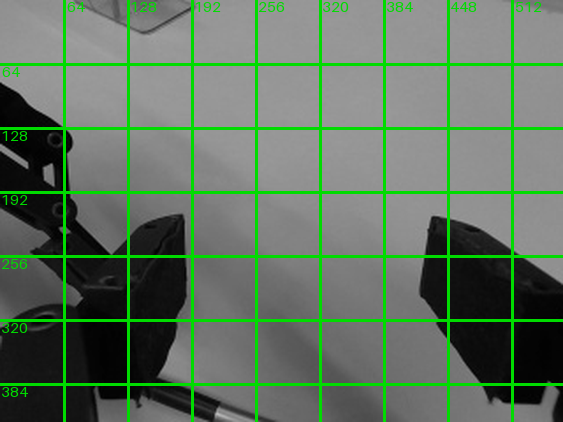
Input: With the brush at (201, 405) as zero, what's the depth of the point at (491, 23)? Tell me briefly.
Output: Approximately 15.2cm.
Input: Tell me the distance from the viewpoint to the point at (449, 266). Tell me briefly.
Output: The camera is 8.8cm from the point at (449, 266).
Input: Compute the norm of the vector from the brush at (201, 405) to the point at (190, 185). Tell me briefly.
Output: That's roughly 11.5cm.
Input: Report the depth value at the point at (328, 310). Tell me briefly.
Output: 16.4cm from the camera.
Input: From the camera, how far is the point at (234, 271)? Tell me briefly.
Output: About 17.8cm.
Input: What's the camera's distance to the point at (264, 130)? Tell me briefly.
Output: Roughly 23.4cm from the viewpoint.
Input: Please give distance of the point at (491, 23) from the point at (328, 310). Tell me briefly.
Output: I'd say 26.0cm.
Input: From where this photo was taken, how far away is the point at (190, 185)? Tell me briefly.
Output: Roughly 21.2cm from the viewpoint.
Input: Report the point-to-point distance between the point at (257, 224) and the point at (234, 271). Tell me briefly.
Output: Straight line: 2.8cm.
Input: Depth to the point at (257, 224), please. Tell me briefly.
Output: Depth: 19.3cm.
